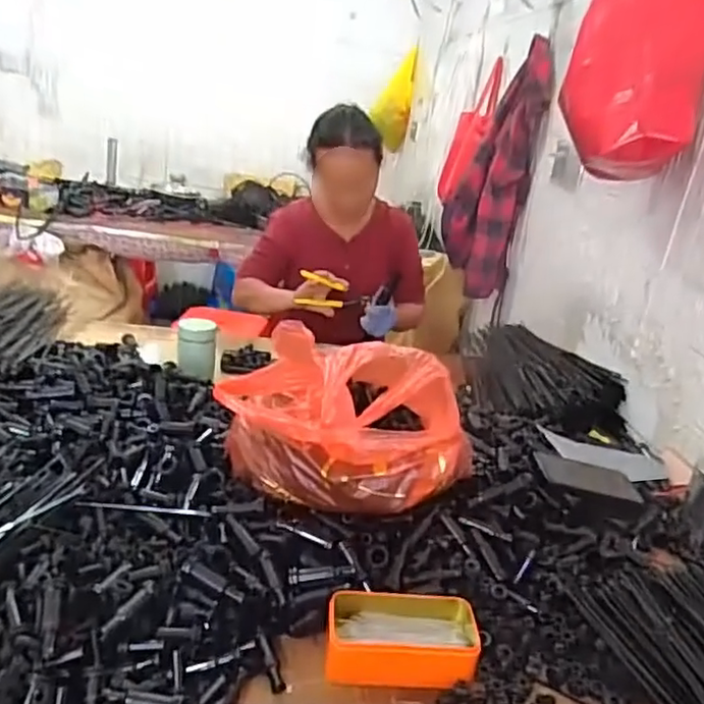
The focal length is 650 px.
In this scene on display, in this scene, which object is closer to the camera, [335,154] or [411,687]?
[411,687]

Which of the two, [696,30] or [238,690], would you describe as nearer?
[238,690]

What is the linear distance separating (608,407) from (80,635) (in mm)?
939

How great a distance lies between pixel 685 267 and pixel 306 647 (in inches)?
32.06

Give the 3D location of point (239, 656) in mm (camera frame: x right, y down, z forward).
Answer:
(-101, 276, 575)

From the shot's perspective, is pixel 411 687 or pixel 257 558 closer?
pixel 411 687

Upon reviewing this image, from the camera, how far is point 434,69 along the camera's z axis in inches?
104.34

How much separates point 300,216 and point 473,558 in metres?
0.995

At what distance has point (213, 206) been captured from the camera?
97.48 inches

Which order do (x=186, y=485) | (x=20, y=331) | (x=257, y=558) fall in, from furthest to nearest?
1. (x=20, y=331)
2. (x=186, y=485)
3. (x=257, y=558)

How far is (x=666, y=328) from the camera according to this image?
1047 millimetres

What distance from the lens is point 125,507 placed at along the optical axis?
71.2 cm

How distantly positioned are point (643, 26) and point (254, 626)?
99.2 cm

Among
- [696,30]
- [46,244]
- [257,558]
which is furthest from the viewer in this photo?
[46,244]

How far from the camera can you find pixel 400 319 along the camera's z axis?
155.0 centimetres

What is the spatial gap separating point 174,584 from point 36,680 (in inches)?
5.26

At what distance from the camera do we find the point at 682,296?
101.5cm

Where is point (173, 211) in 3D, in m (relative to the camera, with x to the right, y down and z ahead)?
(-0.642, -0.505, 2.404)

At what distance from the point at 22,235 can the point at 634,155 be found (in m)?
1.874

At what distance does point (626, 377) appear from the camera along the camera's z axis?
1.147 meters

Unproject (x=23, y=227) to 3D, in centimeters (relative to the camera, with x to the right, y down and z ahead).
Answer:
(-104.0, -39.1, 213.4)

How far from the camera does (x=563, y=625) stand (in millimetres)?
647

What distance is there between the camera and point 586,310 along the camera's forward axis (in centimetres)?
130.0
